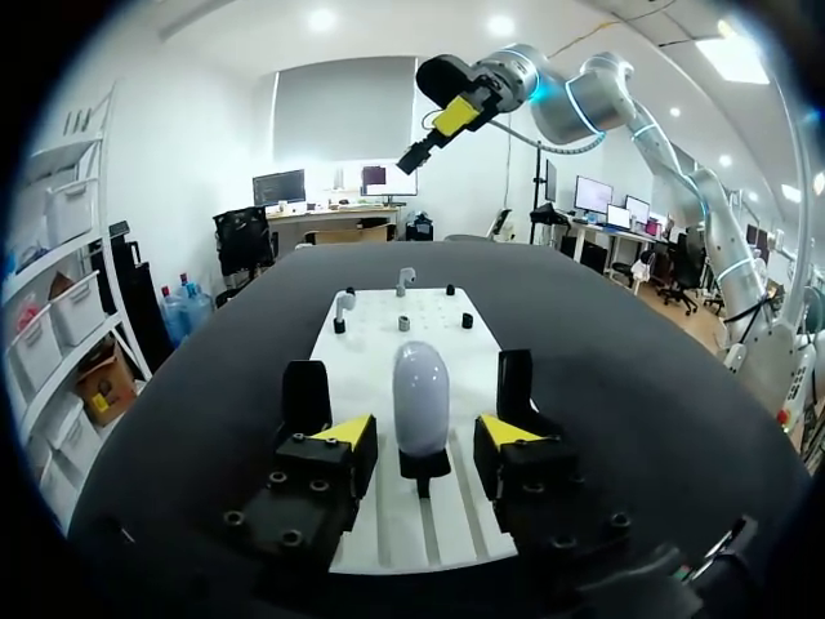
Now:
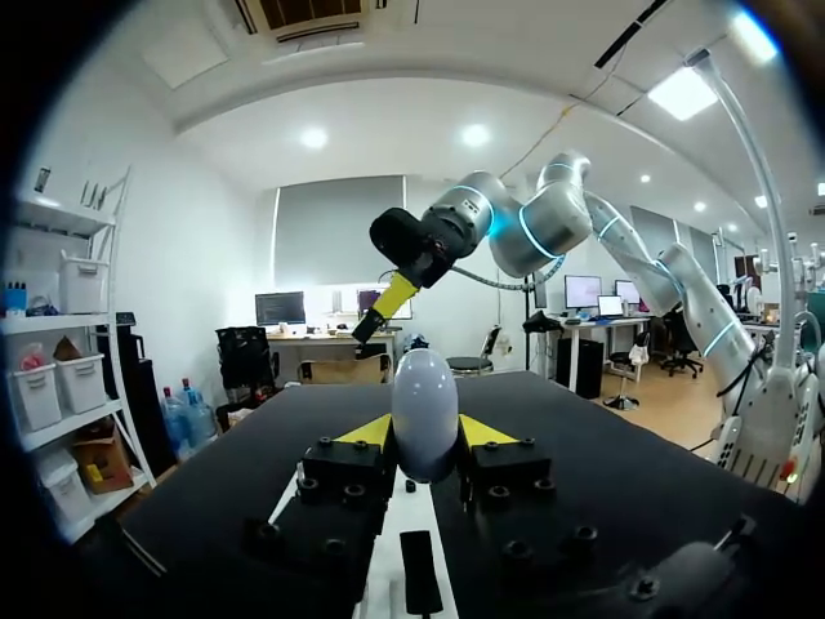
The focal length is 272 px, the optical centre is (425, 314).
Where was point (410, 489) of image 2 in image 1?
[466, 326]
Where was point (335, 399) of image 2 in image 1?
[354, 254]
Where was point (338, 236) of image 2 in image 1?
[342, 113]
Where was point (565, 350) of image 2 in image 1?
[568, 247]
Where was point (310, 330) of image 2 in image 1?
[310, 207]
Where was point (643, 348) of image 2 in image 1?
[646, 266]
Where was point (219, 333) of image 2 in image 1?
[217, 219]
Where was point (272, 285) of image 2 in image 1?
[271, 165]
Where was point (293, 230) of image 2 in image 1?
[293, 112]
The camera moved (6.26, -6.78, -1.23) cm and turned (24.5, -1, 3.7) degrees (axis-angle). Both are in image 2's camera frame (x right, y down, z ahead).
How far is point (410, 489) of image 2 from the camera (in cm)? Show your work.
Match in image 1: (466, 326)
Lens distortion: too large to triangulate
Depth by eye ≈ 23.9 cm
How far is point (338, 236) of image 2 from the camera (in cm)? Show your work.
Match in image 1: (342, 113)
Lens distortion: too large to triangulate
Depth by eye ≈ 280.5 cm
